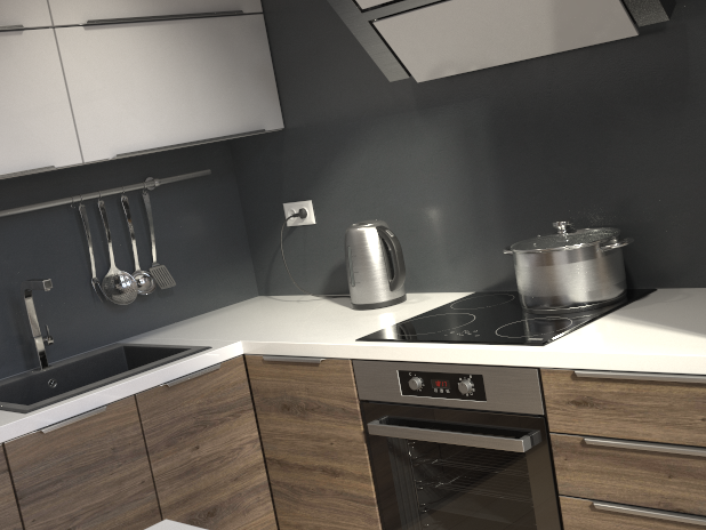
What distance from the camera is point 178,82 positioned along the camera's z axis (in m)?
3.25

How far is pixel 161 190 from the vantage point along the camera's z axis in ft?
11.7

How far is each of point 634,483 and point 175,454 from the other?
1291 millimetres

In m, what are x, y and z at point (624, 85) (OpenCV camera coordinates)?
(0.70, -0.46, 2.68)

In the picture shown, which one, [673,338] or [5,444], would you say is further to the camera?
[5,444]

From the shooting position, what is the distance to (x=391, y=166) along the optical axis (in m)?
3.28

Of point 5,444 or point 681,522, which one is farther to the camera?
point 5,444

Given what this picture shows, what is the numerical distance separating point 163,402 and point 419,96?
1207 millimetres

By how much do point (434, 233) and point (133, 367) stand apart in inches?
41.9

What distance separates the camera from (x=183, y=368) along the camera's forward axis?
9.45ft

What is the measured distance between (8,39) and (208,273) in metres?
1.18

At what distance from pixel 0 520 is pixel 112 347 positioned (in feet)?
2.93

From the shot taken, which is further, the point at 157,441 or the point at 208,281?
the point at 208,281

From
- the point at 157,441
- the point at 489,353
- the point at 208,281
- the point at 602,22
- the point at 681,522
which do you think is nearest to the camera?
the point at 681,522

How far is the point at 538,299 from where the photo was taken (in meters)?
2.63

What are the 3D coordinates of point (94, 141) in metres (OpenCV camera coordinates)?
(-0.77, -0.37, 3.02)

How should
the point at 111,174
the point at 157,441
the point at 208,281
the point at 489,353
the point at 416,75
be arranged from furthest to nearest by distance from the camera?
1. the point at 208,281
2. the point at 111,174
3. the point at 416,75
4. the point at 157,441
5. the point at 489,353

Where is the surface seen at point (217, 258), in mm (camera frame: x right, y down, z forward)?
(-501, -23, 3739)

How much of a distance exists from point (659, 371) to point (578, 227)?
82 cm

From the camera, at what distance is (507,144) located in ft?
9.71

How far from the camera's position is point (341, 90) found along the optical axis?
3.36m

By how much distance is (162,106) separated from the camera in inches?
126

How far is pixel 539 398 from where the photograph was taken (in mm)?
2328
